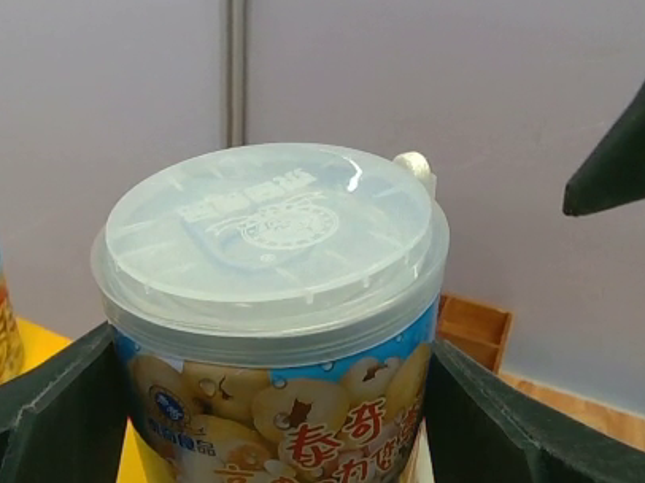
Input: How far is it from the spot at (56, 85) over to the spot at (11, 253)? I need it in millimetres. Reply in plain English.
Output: Straight-line distance, the spot at (56, 85) to the spot at (11, 253): 170 millimetres.
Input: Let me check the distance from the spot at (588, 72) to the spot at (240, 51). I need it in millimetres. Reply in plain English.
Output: The segment joining the spot at (588, 72) and the spot at (240, 51) has a length of 431 millimetres.
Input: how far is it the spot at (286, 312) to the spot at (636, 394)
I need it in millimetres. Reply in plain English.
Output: The estimated distance from the spot at (636, 394) to the spot at (286, 312) is 902 millimetres.
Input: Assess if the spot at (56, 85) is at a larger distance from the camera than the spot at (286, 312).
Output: Yep
